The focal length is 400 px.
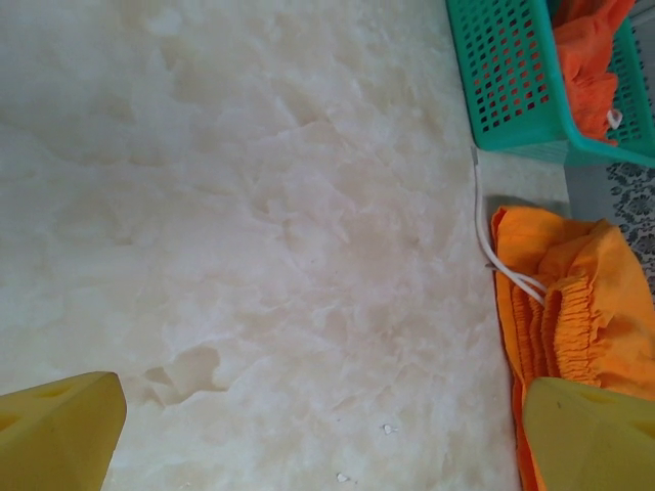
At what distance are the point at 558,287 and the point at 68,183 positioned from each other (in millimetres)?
404

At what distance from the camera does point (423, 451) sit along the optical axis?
313mm

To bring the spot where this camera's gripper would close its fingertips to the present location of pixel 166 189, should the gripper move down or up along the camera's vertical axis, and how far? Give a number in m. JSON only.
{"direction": "up", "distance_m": 0.067}

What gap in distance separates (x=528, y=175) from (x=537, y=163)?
43 mm

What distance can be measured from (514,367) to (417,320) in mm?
149

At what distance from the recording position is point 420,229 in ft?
1.18

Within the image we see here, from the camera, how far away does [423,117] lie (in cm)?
39.2

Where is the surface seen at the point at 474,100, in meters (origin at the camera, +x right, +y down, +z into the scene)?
(0.167, -0.162, 0.436)

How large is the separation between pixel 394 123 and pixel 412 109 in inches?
1.41

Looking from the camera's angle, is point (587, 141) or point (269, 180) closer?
point (269, 180)

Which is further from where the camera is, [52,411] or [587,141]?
[587,141]

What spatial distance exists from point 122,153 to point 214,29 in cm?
11.0

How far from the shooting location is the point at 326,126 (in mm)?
308

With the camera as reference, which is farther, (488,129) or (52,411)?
(488,129)

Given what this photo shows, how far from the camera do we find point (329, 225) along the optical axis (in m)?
0.29

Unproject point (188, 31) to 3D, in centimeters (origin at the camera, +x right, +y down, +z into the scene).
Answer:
(-8.2, -13.5, 24.7)

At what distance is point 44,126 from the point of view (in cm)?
19.0

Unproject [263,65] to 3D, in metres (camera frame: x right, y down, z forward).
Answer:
(-0.040, -0.127, 0.279)

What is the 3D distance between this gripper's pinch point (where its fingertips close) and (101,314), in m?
0.14

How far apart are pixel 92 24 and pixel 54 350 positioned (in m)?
0.17

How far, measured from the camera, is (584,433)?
2.92 inches

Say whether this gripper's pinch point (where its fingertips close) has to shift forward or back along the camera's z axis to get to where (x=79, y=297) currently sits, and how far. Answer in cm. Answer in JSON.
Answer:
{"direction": "forward", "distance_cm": 9.4}

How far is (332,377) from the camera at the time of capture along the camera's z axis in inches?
10.64

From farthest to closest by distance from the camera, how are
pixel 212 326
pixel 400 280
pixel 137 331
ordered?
1. pixel 400 280
2. pixel 212 326
3. pixel 137 331

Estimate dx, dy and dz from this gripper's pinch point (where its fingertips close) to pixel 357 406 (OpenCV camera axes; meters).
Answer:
(0.025, 0.076, 0.186)

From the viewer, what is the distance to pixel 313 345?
266 mm

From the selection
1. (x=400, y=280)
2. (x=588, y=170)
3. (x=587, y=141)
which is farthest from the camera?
(x=588, y=170)
